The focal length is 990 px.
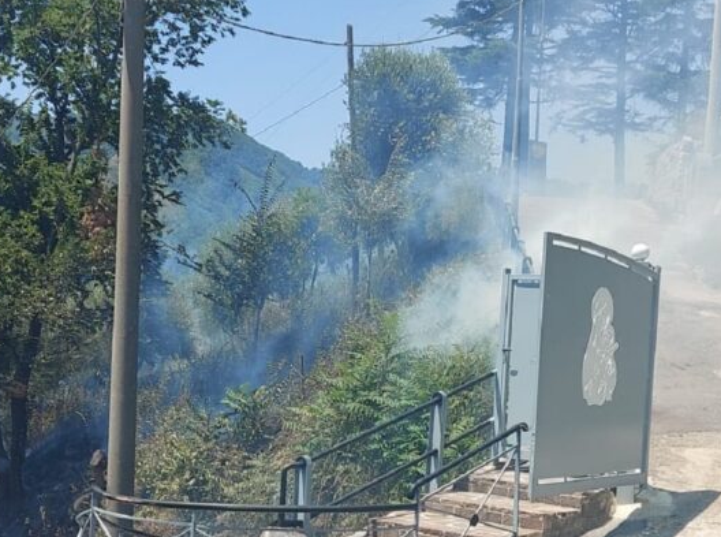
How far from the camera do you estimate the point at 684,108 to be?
1714 inches

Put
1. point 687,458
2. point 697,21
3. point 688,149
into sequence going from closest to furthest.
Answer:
point 687,458 → point 688,149 → point 697,21

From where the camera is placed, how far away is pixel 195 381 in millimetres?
23309

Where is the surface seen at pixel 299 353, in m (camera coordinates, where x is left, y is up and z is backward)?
(1.36, -1.89, -22.02)

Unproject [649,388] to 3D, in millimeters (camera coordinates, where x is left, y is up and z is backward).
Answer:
(-2719, -1132, -9288)

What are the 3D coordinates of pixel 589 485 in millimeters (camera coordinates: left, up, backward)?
(-1913, -1816, -8209)

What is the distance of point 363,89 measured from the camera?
2406cm

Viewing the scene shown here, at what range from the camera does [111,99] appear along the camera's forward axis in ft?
70.1

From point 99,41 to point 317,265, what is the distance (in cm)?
813

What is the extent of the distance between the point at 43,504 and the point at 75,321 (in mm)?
4532

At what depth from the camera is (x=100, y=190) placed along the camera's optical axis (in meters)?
20.7

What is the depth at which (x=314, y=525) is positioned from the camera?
39.7 feet

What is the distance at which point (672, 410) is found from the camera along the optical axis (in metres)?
12.2

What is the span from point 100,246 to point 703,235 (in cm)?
1538

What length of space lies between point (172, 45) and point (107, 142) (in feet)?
8.54

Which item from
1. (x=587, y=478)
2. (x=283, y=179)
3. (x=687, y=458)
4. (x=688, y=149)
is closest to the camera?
(x=587, y=478)

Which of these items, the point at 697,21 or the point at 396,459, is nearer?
the point at 396,459

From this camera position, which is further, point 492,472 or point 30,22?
point 30,22

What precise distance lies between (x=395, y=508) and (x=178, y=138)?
16.9 m

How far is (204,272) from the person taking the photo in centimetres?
2426

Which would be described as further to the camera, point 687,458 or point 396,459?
point 396,459

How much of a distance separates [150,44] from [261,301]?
22.2 ft

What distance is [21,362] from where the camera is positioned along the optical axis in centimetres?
2108
